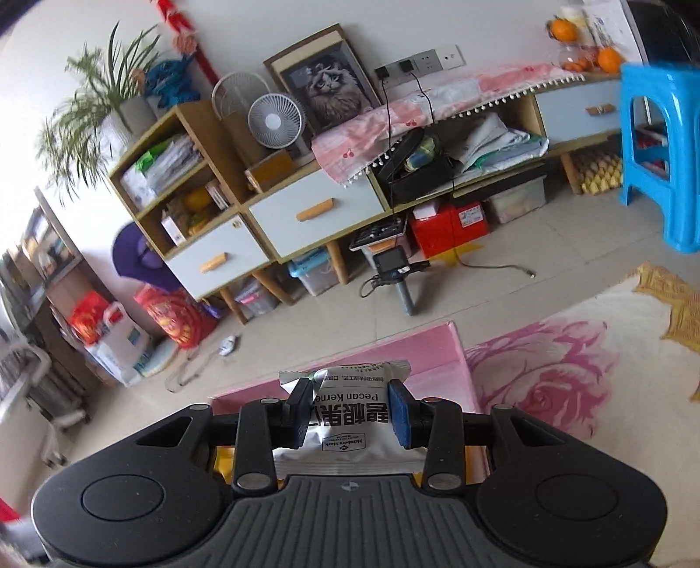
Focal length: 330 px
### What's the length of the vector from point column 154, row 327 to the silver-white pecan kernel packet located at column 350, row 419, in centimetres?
About 179.1 centimetres

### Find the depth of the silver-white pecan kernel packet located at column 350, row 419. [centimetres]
About 12.3 centimetres

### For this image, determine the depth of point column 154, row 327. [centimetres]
About 155.0 centimetres

